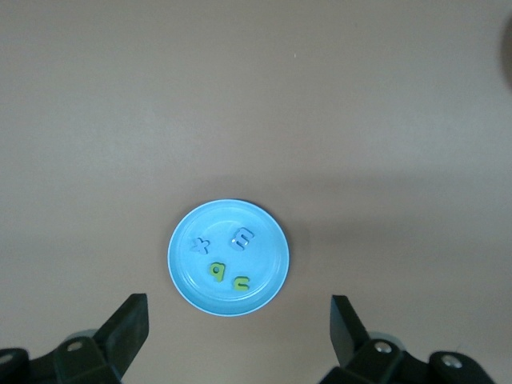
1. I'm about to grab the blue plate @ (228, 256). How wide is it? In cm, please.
about 20.0 cm
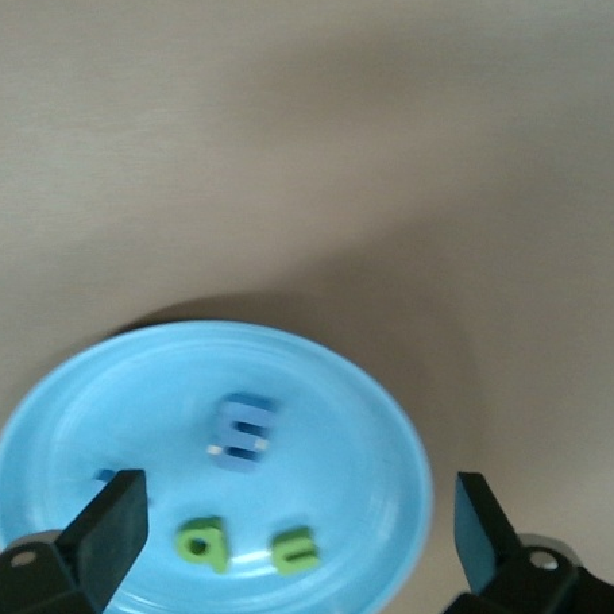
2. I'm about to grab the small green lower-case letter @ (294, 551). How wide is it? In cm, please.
about 2.3 cm
